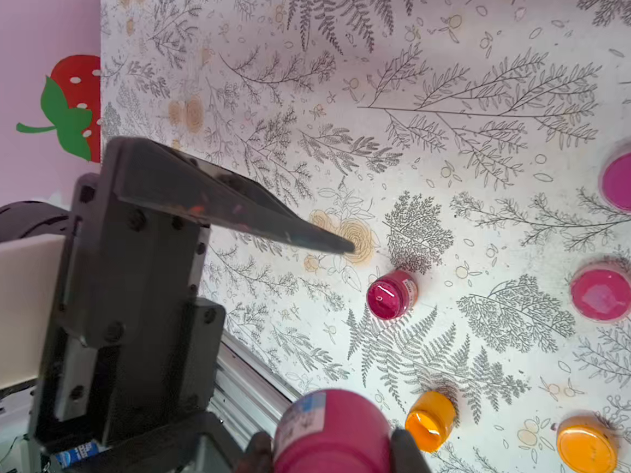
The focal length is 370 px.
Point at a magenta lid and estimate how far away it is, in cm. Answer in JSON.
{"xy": [601, 294], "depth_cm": 22.4}
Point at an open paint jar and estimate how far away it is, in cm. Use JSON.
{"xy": [331, 451], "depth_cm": 8.1}
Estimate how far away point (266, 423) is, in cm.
45.5
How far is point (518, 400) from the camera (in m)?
0.273
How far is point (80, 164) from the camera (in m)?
0.655
